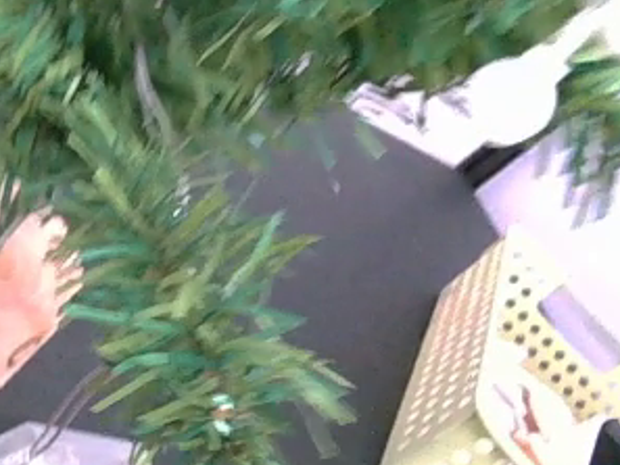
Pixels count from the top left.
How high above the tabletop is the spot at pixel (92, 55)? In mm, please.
161
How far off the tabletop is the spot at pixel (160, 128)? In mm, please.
161
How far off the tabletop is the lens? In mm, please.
267
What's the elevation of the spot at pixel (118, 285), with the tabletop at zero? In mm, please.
175
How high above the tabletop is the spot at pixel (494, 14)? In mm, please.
247
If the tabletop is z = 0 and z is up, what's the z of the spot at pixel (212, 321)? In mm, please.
189
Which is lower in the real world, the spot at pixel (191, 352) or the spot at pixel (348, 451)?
spot at pixel (348, 451)
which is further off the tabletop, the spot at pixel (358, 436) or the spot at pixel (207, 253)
spot at pixel (207, 253)
